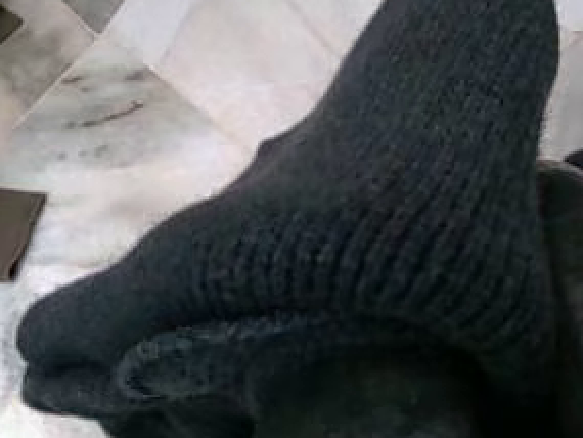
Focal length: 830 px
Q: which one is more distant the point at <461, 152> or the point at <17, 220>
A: The point at <17, 220>
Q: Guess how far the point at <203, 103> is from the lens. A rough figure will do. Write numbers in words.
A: One hundred twelve centimetres
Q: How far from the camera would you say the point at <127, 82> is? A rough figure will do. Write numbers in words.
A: One hundred seventeen centimetres
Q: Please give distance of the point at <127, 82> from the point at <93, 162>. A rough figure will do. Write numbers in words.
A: Thirteen centimetres
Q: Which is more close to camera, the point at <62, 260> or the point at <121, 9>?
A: The point at <62, 260>
